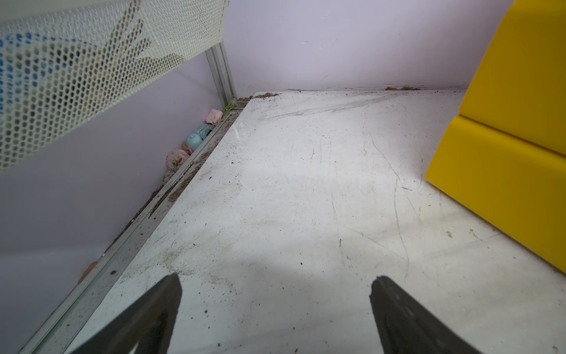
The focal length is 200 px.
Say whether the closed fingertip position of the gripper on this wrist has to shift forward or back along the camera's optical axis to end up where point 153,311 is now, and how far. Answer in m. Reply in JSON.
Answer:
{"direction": "back", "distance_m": 0.021}

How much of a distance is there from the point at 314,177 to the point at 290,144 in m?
0.07

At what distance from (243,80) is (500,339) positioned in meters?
0.50

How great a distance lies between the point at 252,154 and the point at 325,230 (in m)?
0.15

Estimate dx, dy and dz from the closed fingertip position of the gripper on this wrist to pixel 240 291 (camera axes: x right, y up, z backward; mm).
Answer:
(-32, -44, -76)

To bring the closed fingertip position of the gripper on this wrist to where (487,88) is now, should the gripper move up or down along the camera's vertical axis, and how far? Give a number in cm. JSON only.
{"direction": "up", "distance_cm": 10.7}

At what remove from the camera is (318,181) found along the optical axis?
245 millimetres

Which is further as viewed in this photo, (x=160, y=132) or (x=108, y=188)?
(x=160, y=132)

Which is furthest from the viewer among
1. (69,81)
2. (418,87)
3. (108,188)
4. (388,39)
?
(418,87)

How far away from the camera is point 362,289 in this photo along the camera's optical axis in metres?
0.16

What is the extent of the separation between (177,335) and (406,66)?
0.47 meters

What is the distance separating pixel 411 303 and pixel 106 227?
34.5 cm

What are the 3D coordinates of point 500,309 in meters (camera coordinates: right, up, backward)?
(0.156, -0.089, -0.139)

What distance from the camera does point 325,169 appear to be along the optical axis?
25.7 centimetres

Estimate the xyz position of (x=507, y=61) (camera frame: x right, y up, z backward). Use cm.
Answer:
(14.4, 6.6, -12.4)

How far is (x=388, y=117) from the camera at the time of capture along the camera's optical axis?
0.32 m

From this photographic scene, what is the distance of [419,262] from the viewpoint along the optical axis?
0.17 metres

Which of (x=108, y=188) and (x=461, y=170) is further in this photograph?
(x=108, y=188)

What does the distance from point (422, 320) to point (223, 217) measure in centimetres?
19.5

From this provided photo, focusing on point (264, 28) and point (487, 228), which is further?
point (264, 28)

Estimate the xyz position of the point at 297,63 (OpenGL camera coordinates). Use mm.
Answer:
(39, 209, -402)

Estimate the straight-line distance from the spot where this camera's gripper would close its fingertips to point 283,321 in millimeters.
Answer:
79

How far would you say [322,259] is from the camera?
180 millimetres

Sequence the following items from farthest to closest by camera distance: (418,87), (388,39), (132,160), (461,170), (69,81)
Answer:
(418,87), (388,39), (132,160), (461,170), (69,81)

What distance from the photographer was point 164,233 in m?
0.22

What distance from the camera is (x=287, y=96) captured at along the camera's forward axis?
0.42 m

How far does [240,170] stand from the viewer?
0.28 meters
